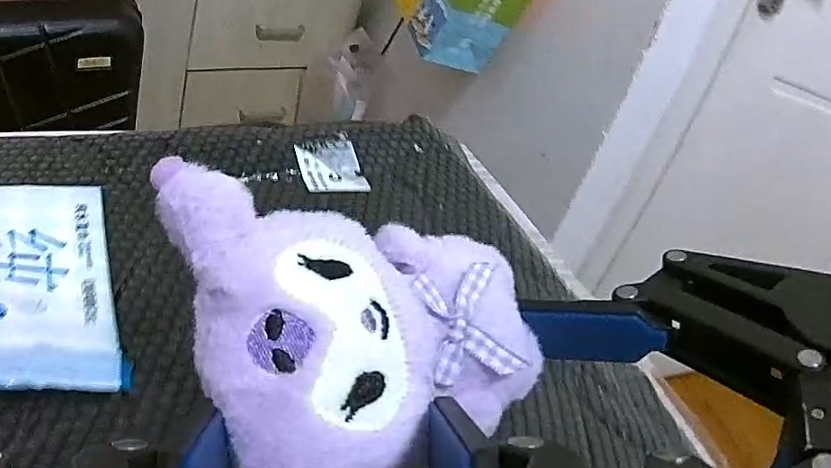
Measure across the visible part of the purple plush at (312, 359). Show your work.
Real size ~ 7.3 cm
Opposite edges: (201, 378), (476, 332)
Size in the image = sqrt((476 - 201)**2 + (378 - 332)**2) = 279 px
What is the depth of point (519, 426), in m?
0.29
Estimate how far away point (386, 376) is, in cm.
15.6
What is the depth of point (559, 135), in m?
0.87
